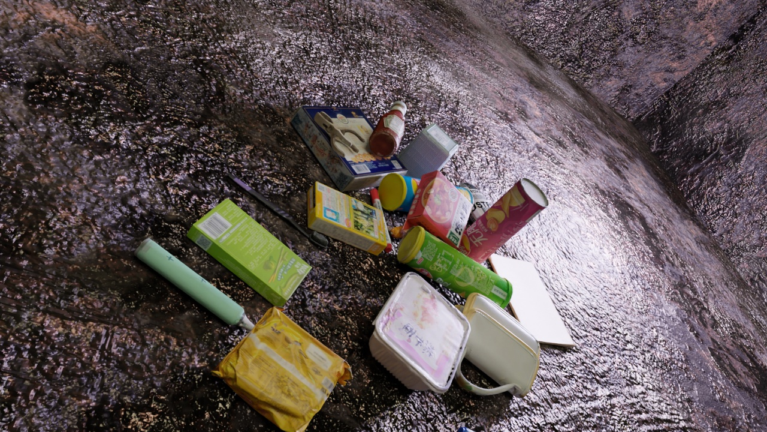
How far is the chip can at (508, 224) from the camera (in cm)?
102.0
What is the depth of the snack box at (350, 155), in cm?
107.1
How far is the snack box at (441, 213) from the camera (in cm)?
101.7
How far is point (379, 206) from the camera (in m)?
0.986
